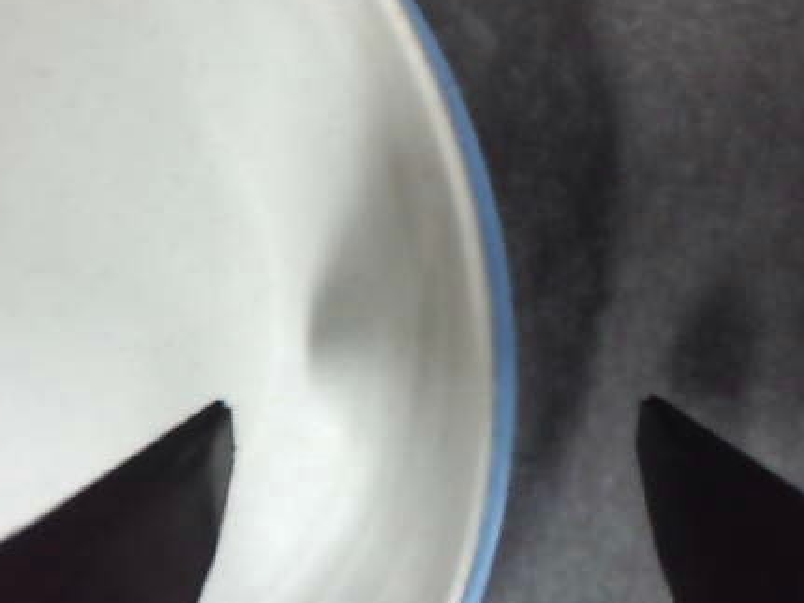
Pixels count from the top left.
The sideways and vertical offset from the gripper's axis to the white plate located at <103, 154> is seven centimetres to the left and three centimetres up.
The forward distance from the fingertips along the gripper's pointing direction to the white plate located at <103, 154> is five centimetres.
